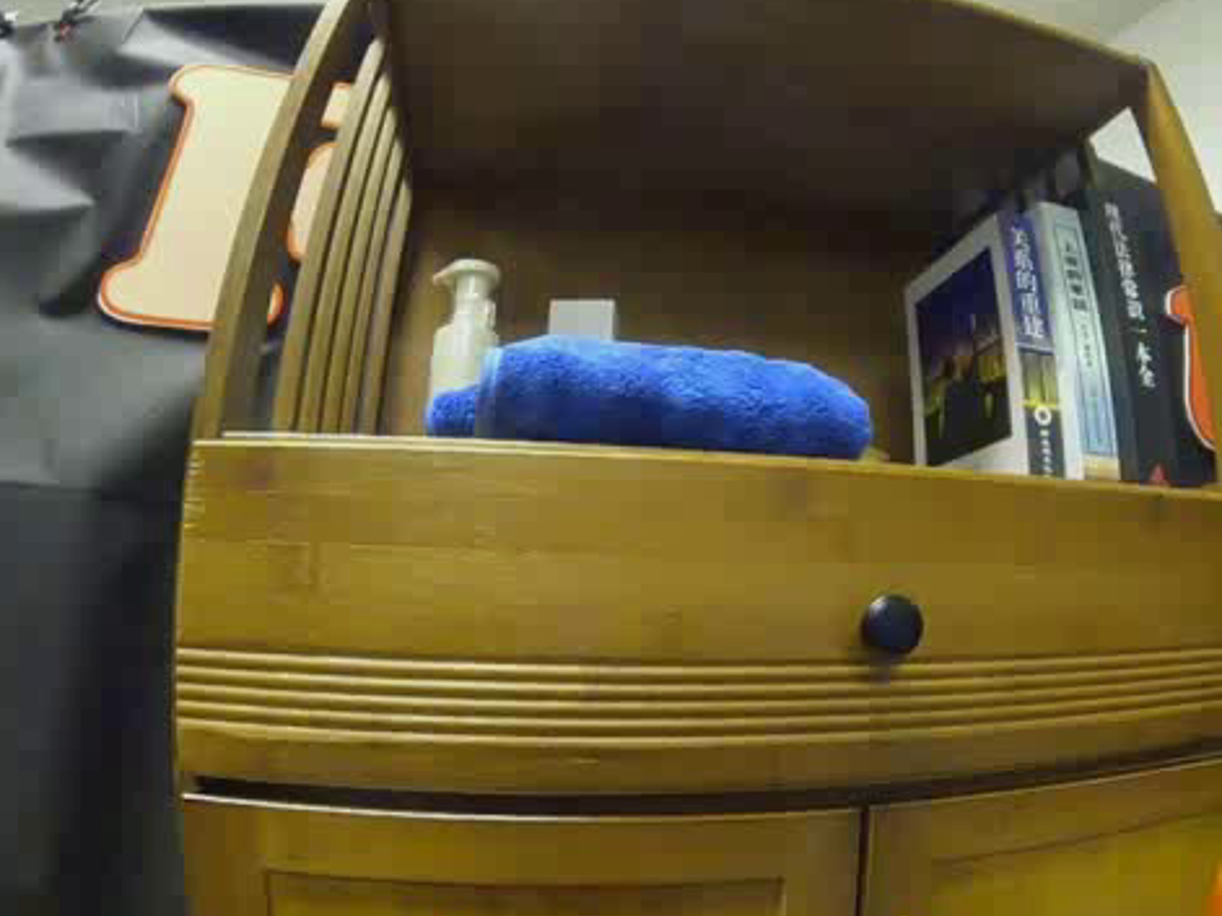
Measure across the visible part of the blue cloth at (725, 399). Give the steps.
True size: about 17.8 cm
Edge pixels: (475, 384), (866, 408)
Size in the image = sqrt((866 - 475)^2 + (408 - 384)^2) = 392 px
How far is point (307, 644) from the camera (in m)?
0.276
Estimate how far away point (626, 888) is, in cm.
29.5
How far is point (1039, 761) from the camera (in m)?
0.325
